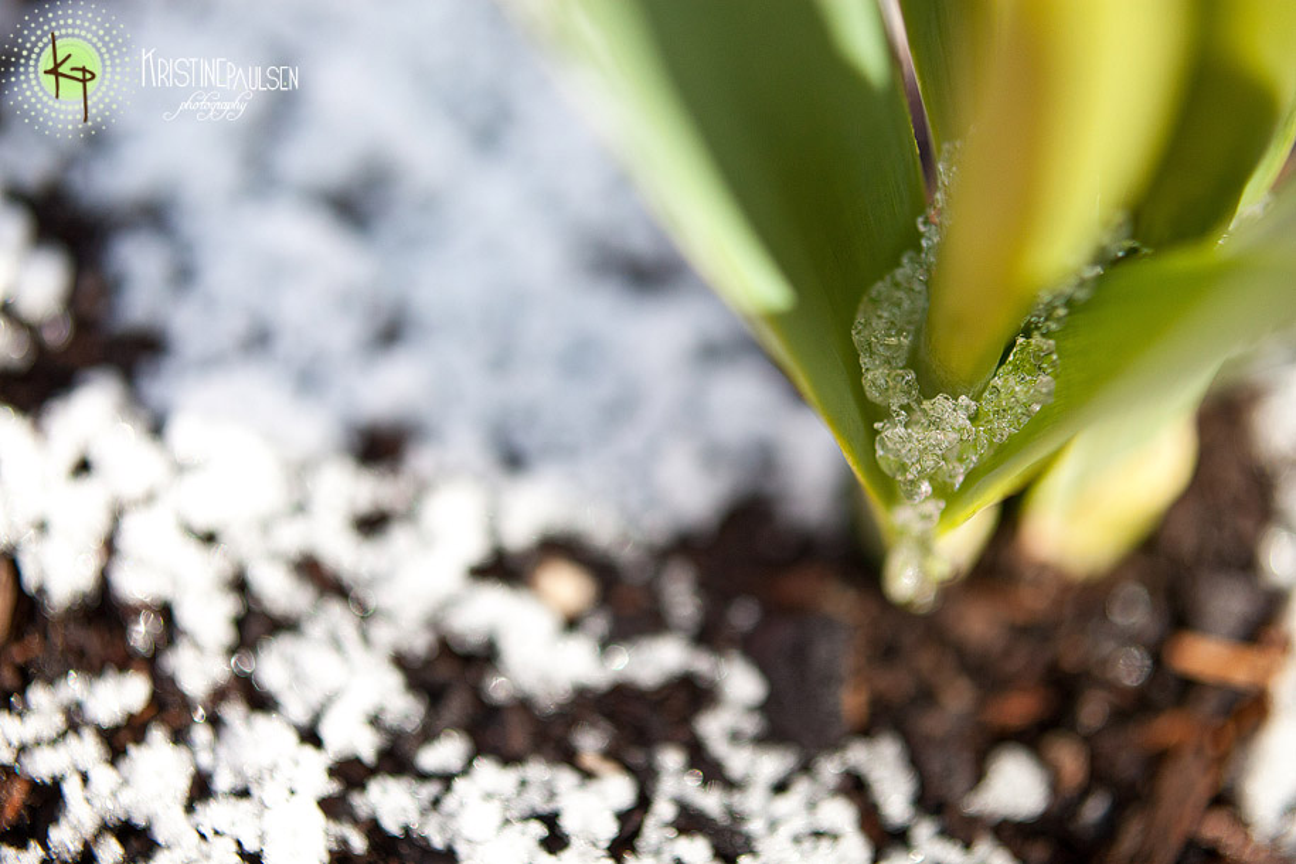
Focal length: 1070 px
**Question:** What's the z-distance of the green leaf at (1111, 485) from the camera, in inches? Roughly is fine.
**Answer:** About 5 in.

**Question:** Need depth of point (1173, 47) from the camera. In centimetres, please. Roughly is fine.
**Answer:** About 9 cm.

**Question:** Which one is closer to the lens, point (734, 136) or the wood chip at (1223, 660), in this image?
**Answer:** Point (734, 136).

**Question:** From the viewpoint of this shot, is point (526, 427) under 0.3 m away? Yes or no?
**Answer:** Yes.

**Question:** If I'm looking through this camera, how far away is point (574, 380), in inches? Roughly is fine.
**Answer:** About 6 in.

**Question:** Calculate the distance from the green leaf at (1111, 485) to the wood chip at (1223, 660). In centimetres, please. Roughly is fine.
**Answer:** About 4 cm.

